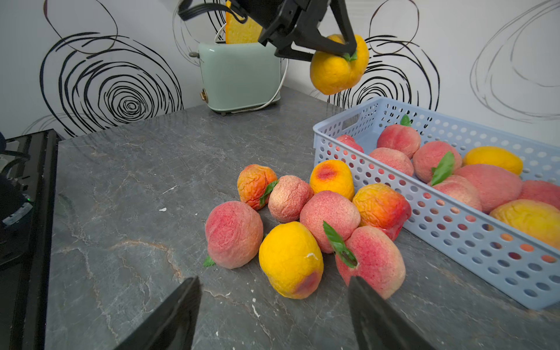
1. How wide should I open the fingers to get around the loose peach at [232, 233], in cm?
6.5 centimeters
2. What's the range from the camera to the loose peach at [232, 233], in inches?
8.1 inches
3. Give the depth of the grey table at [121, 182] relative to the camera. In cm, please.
36.2 centimeters
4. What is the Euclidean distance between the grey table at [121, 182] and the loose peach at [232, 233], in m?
0.290 meters
